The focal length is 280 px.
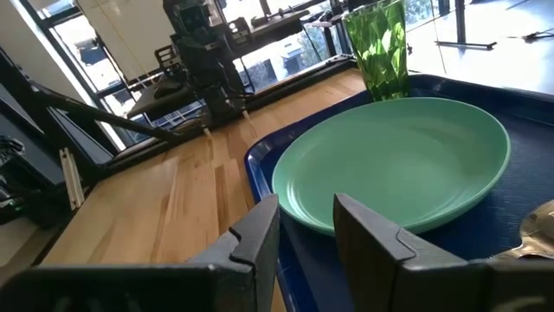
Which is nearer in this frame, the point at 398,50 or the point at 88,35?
the point at 398,50

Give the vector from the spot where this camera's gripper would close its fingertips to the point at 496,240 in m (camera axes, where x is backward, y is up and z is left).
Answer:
(-0.116, -0.049, -0.164)

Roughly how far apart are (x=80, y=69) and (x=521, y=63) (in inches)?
169.56

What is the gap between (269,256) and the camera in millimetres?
75

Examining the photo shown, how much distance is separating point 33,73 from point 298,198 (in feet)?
12.315

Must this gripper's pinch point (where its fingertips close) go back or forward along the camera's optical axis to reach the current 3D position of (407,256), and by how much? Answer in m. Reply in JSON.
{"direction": "back", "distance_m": 0.048}

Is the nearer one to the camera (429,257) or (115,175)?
(429,257)

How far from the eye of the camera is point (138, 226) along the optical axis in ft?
1.484

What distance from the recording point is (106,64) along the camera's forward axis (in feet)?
10.496

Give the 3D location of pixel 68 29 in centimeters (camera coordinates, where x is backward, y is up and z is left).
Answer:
(-301.4, 138.0, 231.8)

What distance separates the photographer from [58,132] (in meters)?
0.645

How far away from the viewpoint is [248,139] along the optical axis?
1.956 ft

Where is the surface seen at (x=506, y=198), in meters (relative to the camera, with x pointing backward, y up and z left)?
(-0.253, -0.038, -0.205)

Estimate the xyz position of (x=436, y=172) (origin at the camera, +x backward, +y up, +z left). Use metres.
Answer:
(-0.305, -0.017, -0.169)

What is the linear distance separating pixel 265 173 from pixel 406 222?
9.30 inches

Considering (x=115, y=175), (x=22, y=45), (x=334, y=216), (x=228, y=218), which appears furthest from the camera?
(x=22, y=45)

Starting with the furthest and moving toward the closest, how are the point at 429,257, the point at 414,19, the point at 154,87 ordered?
the point at 414,19 > the point at 154,87 > the point at 429,257

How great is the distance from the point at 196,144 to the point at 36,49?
335.2 centimetres

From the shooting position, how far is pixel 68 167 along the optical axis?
0.652 metres

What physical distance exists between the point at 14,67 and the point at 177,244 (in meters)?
0.546

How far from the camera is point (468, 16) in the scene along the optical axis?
11.516ft

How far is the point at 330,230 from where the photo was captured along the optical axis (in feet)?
0.816

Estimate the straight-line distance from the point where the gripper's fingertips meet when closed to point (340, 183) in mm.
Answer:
248

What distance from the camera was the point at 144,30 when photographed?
9.059ft

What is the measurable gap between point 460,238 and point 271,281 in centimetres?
22.2

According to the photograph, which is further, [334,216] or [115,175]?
[115,175]

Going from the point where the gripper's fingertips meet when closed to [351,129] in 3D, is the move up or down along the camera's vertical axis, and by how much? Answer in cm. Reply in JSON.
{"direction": "up", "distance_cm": 6.0}
